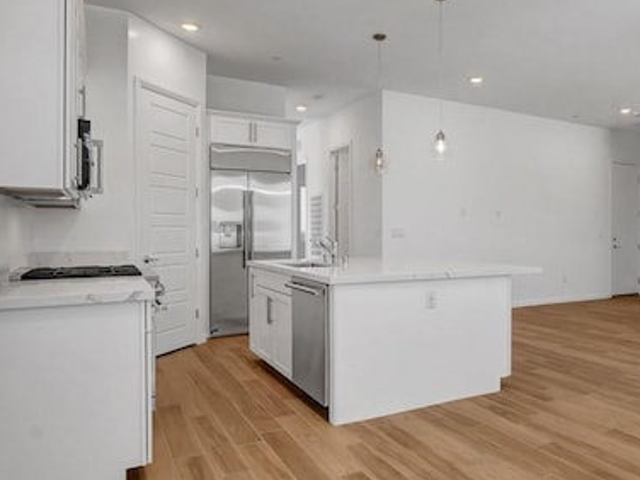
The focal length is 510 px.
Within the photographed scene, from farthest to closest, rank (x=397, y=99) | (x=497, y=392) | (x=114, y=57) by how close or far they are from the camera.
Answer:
(x=397, y=99), (x=114, y=57), (x=497, y=392)

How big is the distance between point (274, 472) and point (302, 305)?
1.14m

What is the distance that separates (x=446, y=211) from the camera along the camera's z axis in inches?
264

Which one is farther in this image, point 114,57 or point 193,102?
point 193,102

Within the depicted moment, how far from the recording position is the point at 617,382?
3.67 meters

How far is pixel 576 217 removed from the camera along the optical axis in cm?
774

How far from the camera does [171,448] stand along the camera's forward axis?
293 centimetres

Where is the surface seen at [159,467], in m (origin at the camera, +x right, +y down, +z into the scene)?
(-0.76, 1.12, 2.72)

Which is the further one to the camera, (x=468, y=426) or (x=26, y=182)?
(x=468, y=426)

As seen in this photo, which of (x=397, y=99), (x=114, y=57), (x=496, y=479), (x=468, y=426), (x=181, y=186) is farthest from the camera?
(x=397, y=99)

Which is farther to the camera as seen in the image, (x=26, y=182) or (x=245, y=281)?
(x=245, y=281)

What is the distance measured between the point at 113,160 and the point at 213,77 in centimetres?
224

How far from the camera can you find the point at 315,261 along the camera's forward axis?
14.0 ft

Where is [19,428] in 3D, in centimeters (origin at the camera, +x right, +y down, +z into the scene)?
(-120, 77, 235)

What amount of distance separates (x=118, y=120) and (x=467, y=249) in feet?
15.0

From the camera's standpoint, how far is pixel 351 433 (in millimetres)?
2978

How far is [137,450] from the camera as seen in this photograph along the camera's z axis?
8.19 ft

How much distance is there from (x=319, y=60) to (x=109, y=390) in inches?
157

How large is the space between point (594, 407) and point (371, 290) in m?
1.70

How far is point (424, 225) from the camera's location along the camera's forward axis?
21.6ft

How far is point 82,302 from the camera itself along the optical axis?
2385 millimetres

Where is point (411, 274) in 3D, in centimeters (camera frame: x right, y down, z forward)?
(59, 22, 315)

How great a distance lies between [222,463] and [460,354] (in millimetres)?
1640
